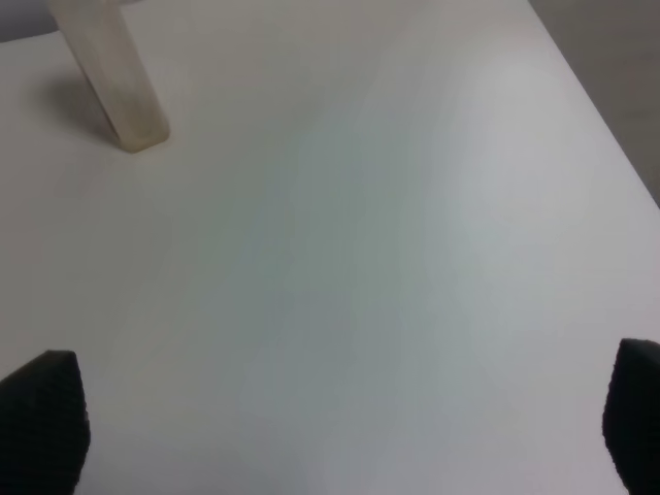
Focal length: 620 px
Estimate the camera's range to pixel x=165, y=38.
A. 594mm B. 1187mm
A.

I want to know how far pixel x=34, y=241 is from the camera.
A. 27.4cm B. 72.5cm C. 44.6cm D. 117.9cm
C.

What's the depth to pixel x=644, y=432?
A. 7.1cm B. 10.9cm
B.

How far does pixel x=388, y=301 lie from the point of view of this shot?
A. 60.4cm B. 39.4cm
B.

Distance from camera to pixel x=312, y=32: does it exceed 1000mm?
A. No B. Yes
A.

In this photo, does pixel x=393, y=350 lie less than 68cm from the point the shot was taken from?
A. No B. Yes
B.

